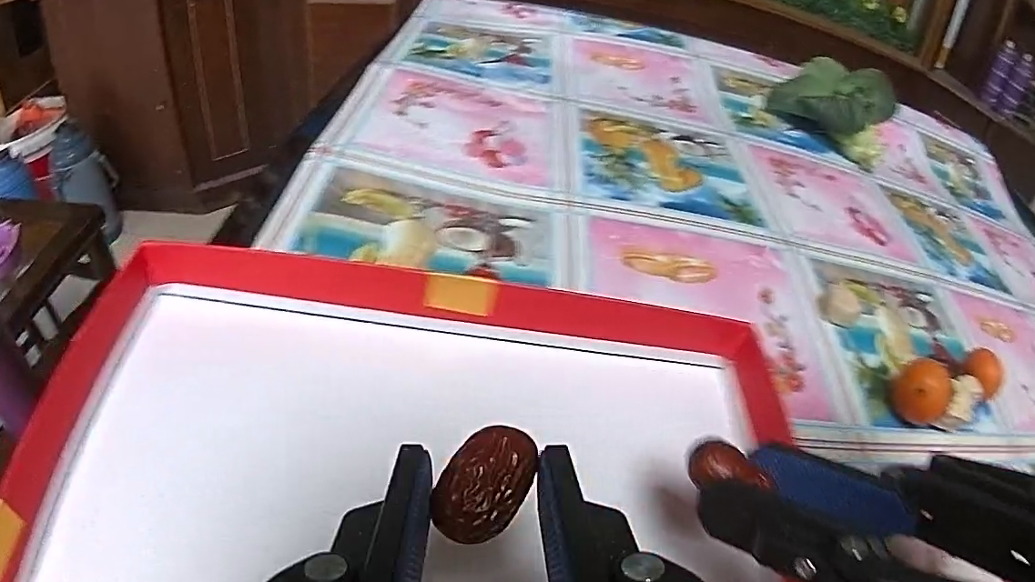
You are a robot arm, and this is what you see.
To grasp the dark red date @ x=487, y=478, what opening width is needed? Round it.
2 centimetres

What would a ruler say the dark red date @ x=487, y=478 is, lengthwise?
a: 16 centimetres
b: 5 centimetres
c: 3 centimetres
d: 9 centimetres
c

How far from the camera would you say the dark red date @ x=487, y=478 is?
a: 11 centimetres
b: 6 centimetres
a

